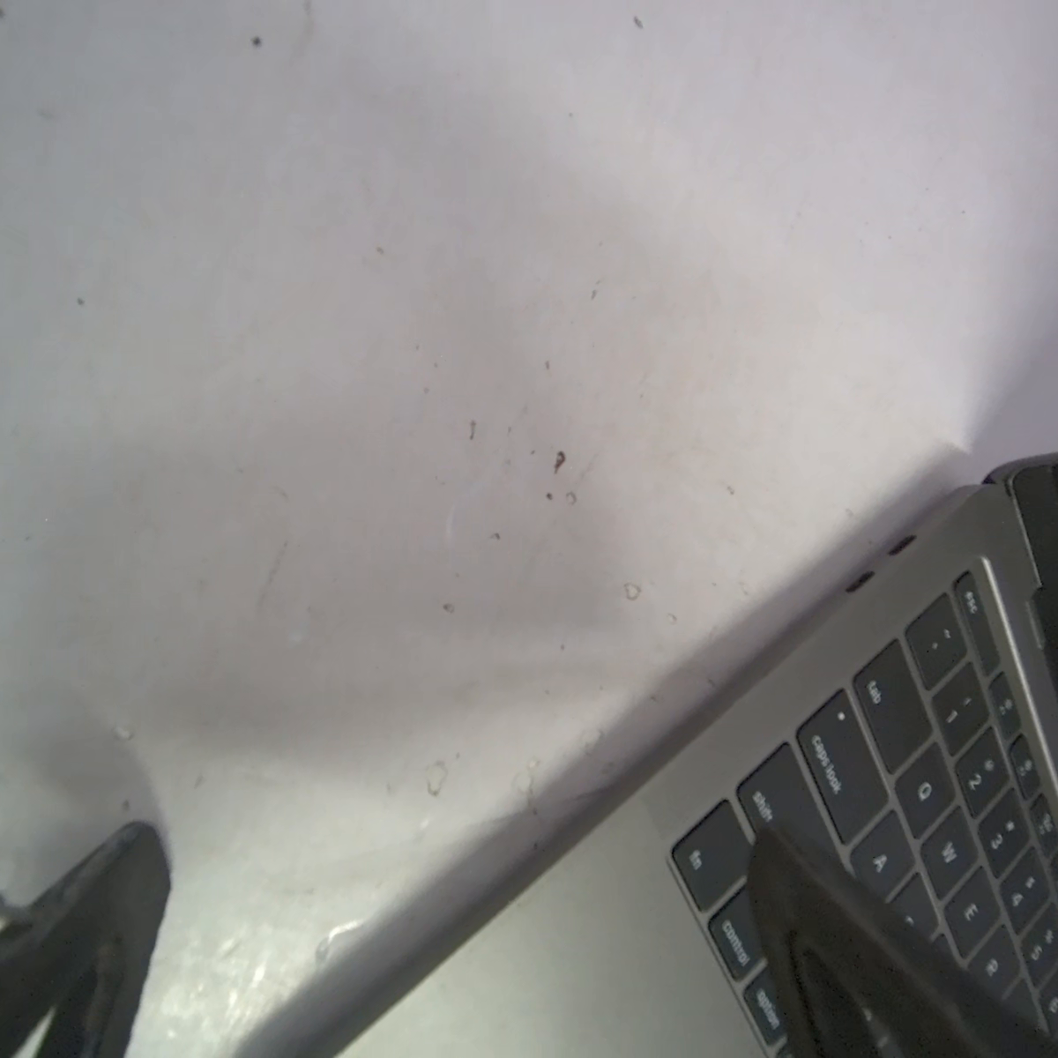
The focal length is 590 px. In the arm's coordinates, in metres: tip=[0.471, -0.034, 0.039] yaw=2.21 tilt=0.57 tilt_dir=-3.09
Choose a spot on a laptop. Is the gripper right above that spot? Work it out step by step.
Laptop: pixel (1035, 725)
Going straight down, the gripper lands at: (434, 804)
Offset right in the image ≈ 0.159 m
Offset up in the image ≈ 0.000 m
Image right, in the arm's axes = (cos(yaw), sin(yaw)) = (cos(2.21), sin(2.21)) = (-0.597, 0.803)
Image up, in the arm's axes = (-sin(yaw), cos(yaw)) = (-0.803, -0.597)
Move = offset right × image right + offset up × image up = 0.159 × (-0.597, 0.803) + 0.000 × (-0.803, -0.597) = (-0.095, 0.128) m
New position = tip + move = (0.471, -0.034) + (-0.095, 0.128) = (0.376, 0.094) m
Distance to move = √((-0.095)² + 0.128²) = 0.159 m
Lined up (within 0.02 m)? 0.159 ≥ 0.02, so no
